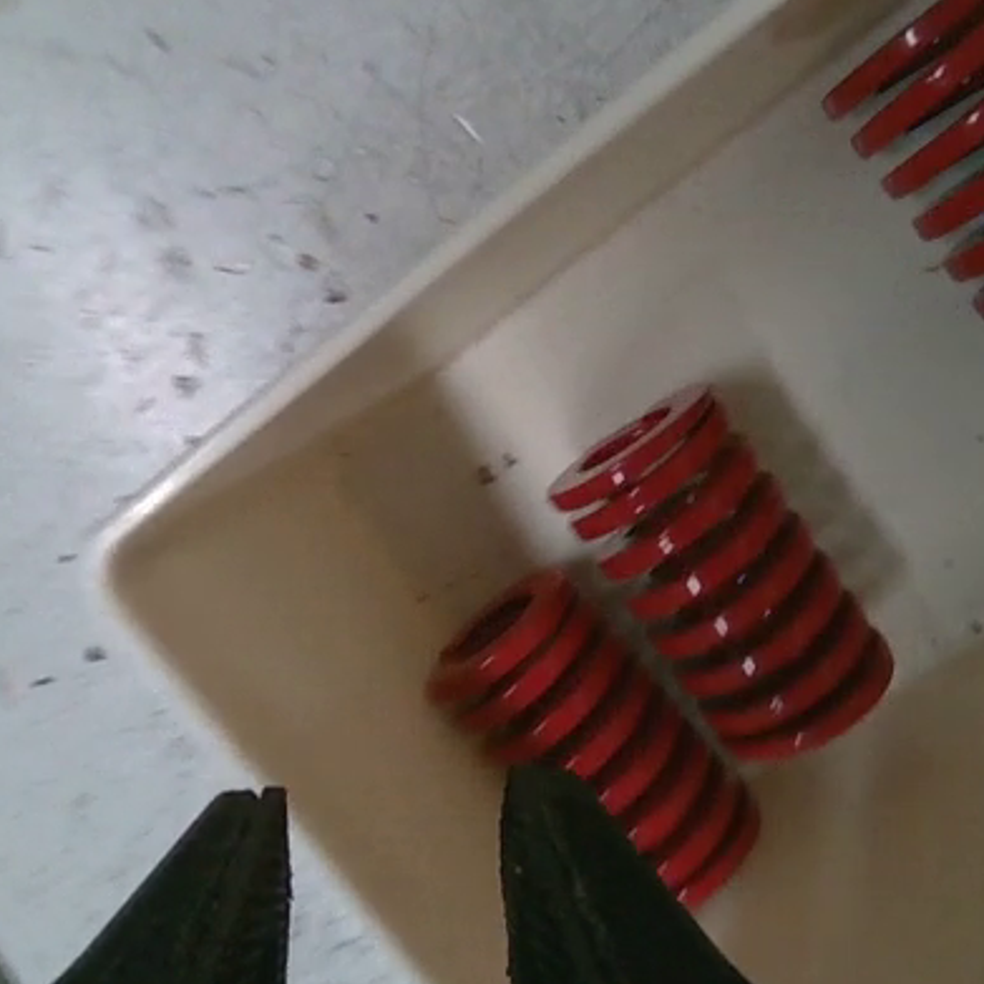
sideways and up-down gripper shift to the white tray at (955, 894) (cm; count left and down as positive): -7.1, +2.6
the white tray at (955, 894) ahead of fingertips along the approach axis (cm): 1.5
